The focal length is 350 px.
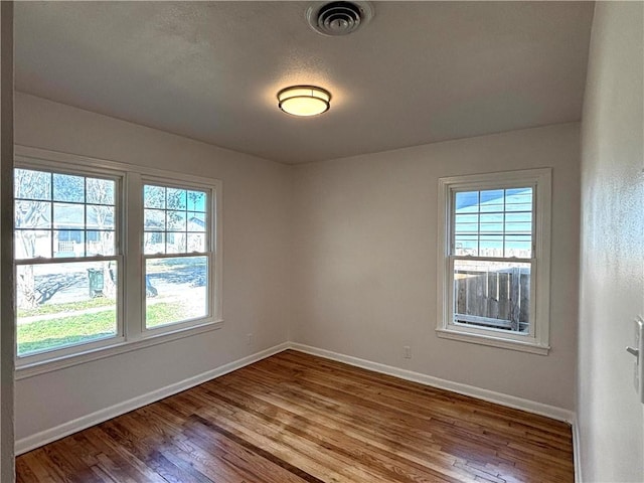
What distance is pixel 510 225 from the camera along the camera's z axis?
3242 mm

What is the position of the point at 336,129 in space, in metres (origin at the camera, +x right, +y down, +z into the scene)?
(0.13, -1.03, 3.18)

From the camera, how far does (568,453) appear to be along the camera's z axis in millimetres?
2473

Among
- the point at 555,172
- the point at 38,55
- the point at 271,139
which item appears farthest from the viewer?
the point at 271,139

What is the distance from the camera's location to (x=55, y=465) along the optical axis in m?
2.32

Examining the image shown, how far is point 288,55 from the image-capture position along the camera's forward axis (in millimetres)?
1896

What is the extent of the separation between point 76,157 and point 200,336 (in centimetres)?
204

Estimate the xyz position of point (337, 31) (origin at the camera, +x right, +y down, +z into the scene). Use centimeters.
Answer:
(7, -100, 164)

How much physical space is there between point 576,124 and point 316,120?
7.12 feet

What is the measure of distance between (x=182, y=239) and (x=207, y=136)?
1.08 metres

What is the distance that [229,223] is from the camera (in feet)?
13.0

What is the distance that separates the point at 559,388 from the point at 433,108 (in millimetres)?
2606

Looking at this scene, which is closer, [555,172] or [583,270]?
[583,270]

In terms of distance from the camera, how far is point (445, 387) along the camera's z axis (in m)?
3.53

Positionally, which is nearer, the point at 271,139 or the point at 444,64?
the point at 444,64

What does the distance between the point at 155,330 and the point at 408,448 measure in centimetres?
245

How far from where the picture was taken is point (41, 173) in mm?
2588

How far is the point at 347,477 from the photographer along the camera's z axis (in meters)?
2.22

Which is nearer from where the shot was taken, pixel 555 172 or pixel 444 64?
pixel 444 64

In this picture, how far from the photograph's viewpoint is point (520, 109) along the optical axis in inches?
104

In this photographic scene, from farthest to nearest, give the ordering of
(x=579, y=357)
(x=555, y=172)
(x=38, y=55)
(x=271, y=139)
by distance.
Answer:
1. (x=271, y=139)
2. (x=555, y=172)
3. (x=579, y=357)
4. (x=38, y=55)

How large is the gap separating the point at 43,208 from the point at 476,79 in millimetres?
3189

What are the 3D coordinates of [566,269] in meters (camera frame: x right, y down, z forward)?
(2.07, 0.24, 2.93)
